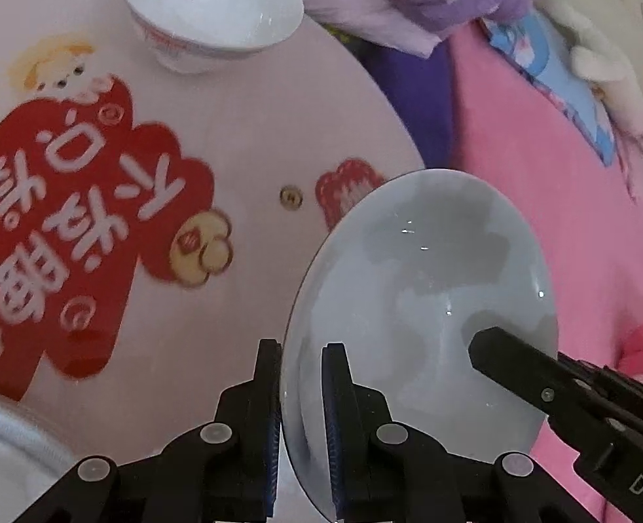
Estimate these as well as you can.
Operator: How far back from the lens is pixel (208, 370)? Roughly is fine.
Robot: 0.27 m
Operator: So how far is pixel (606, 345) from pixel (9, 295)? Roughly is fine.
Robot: 1.13 m
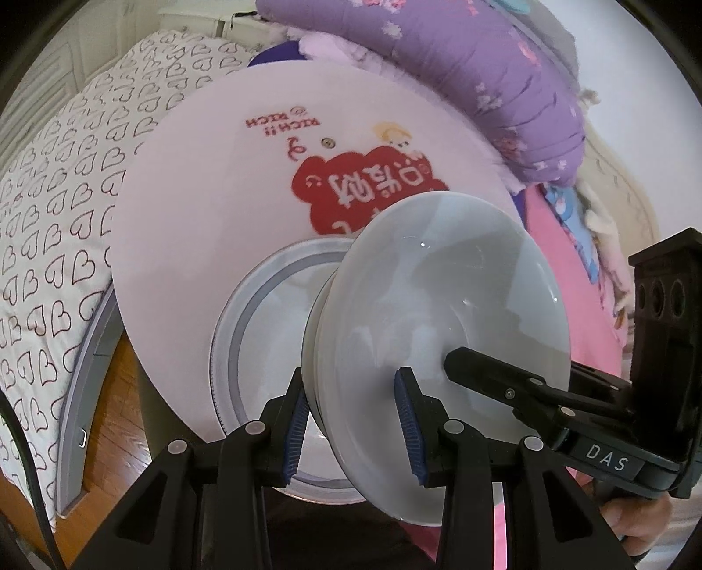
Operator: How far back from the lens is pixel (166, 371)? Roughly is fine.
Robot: 0.20 m
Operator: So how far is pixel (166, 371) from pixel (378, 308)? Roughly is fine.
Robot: 0.19 m
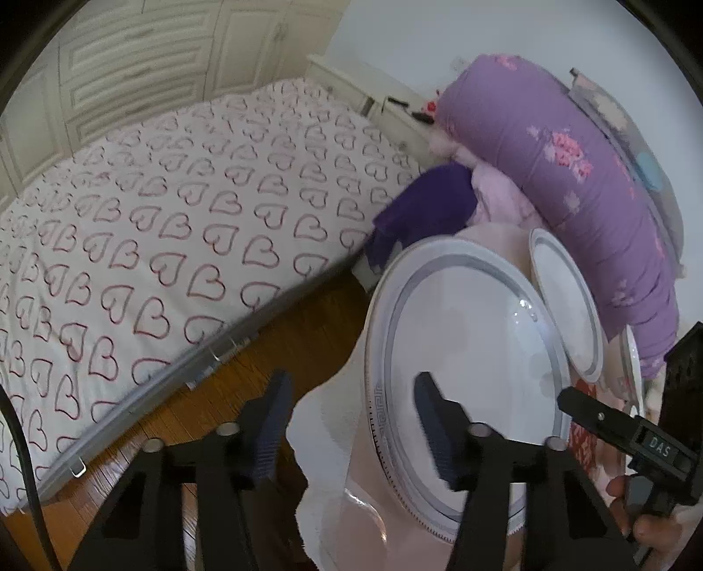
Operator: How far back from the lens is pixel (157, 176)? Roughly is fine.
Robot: 0.62 m
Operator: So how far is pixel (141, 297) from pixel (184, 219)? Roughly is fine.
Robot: 0.23 m
